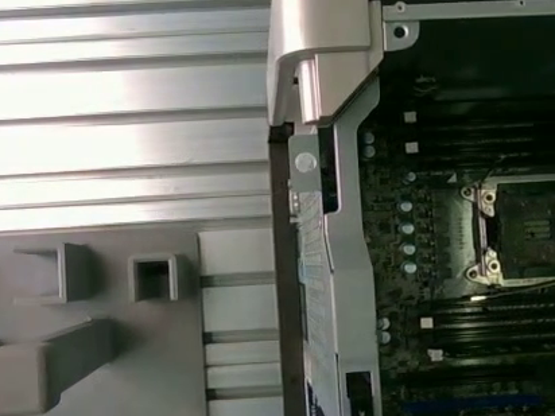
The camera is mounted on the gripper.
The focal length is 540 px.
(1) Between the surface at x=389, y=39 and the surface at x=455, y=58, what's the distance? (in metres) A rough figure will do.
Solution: In the real scene, the surface at x=389, y=39 and the surface at x=455, y=58 are separated by 0.08 metres, point to point.
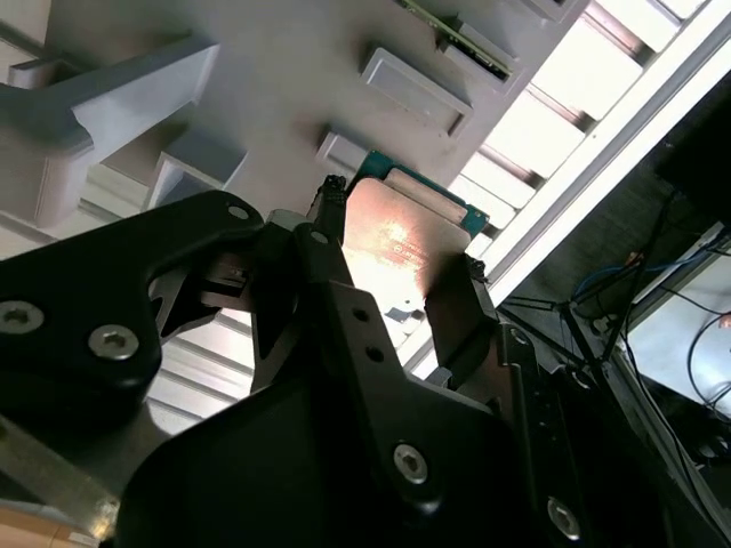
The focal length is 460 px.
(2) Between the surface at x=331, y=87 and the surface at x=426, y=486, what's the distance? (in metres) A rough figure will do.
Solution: In the real scene, the surface at x=331, y=87 and the surface at x=426, y=486 are separated by 0.21 metres, point to point.
